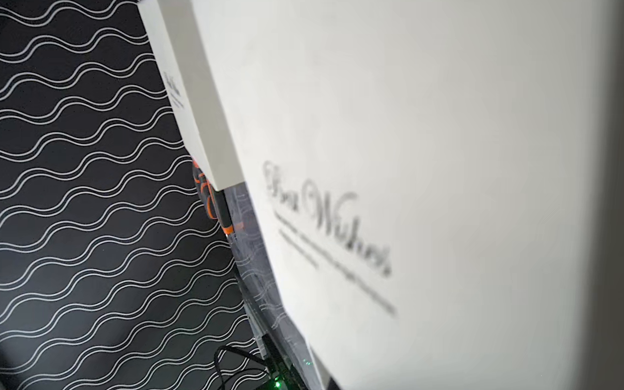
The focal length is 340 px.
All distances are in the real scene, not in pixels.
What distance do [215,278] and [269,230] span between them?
0.658 metres

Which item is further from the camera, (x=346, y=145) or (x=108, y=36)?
(x=108, y=36)

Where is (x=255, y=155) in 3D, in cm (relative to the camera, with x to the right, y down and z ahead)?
(-1.2, -0.8, 7.7)

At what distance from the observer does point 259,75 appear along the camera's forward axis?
0.064 metres

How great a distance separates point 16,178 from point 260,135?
642 mm

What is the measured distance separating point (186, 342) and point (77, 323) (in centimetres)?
18.0

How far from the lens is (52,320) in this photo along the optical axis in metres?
0.601

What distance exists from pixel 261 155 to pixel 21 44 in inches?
25.13

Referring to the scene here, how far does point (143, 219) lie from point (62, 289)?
154 millimetres

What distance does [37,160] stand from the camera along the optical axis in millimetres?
563

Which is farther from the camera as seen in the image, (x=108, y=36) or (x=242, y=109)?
(x=108, y=36)

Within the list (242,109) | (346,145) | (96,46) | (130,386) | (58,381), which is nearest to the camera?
(346,145)

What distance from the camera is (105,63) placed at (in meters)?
0.576

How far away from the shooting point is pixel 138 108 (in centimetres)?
60.2

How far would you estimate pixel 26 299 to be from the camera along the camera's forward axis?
584 millimetres

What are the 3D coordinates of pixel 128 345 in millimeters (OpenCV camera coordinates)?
(-326, 256, 653)

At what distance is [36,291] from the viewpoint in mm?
587

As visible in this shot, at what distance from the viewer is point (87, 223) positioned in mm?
600

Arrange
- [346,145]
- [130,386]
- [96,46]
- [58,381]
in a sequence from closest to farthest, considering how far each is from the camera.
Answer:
[346,145] → [96,46] → [58,381] → [130,386]

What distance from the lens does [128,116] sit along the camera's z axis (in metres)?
0.599

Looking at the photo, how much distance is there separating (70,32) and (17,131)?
0.157 m

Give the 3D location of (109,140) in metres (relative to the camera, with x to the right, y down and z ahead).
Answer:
(-0.324, -0.082, 0.594)

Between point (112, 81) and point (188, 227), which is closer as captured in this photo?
point (112, 81)
